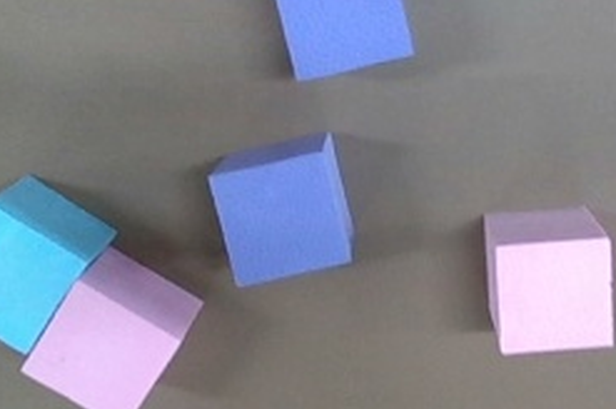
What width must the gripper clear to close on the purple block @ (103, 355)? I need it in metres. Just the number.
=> 0.062
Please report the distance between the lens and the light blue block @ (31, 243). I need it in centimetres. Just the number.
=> 49.1
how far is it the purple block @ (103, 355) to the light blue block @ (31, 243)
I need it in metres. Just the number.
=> 0.069
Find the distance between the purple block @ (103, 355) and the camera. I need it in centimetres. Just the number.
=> 50.3
